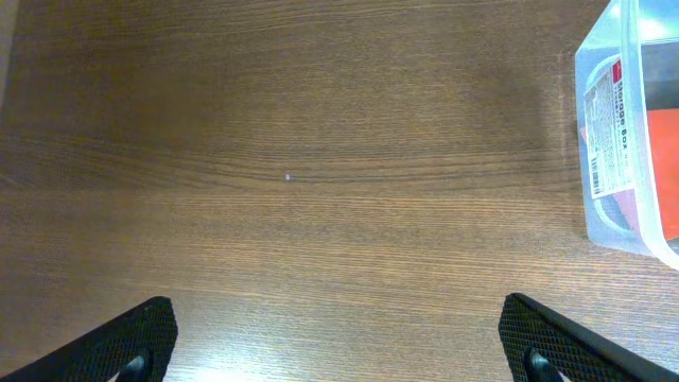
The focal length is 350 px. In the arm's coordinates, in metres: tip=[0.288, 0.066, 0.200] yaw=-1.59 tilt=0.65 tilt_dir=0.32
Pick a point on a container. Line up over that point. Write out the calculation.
Container: at (628, 52)
Where the gripper would land: (396, 267)
Error right in the image ≈ 0.139 m
Error up in the image ≈ 0.126 m
Image right, in the arm's axes = (cos(yaw), sin(yaw)) = (cos(-1.59), sin(-1.59)) = (-0.019, -1.000)
Image up, in the arm's axes = (-sin(yaw), cos(yaw)) = (1.000, -0.019)
Move = error right * image right + error up * image up = 0.139 * (-0.019, -1.000) + 0.126 * (1.000, -0.019) = (0.123, -0.141) m
Goal = tip + move = (0.288, 0.066) + (0.123, -0.141) = (0.411, -0.075) m
Length of the move = sqrt(0.123^2 + (-0.141)^2) = 0.187 m
Lined up already (within 0.02 m)? 0.187 >= 0.02, so no
